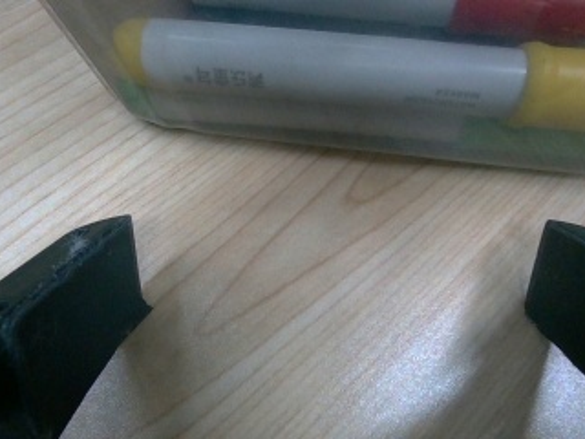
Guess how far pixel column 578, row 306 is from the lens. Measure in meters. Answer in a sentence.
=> Pixel column 578, row 306 sits 0.073 meters from the camera.
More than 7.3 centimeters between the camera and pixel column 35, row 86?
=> yes
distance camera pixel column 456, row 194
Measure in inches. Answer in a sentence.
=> Pixel column 456, row 194 is at a depth of 4.4 inches.
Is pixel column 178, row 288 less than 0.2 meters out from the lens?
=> yes
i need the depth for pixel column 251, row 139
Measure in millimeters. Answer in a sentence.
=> Seen from the camera, pixel column 251, row 139 lies at a depth of 118 millimeters.
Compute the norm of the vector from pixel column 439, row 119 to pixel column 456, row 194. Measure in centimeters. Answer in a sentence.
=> A string stretched from pixel column 439, row 119 to pixel column 456, row 194 would measure 2.7 centimeters.
